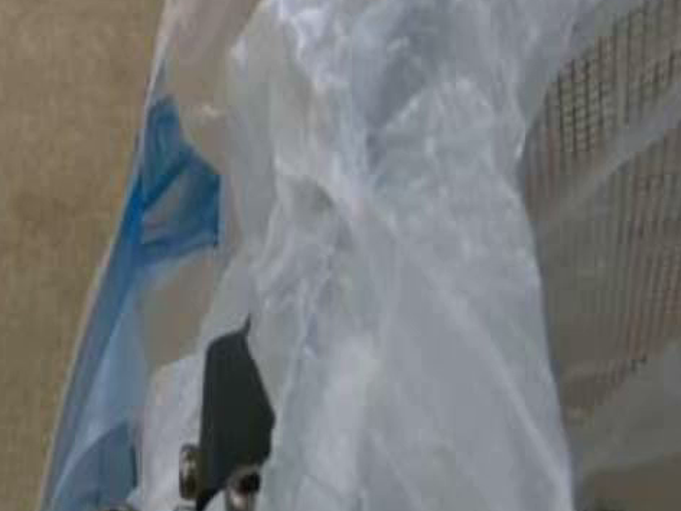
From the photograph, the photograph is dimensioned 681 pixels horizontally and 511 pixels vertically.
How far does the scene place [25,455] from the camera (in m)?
0.422

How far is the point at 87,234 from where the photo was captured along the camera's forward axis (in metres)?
0.491

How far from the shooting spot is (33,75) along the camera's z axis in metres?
0.538

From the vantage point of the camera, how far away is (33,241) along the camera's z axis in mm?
482

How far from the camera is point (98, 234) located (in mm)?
492

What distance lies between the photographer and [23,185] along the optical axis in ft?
1.636

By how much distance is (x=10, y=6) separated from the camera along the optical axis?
56.2 centimetres

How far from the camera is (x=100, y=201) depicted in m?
0.503
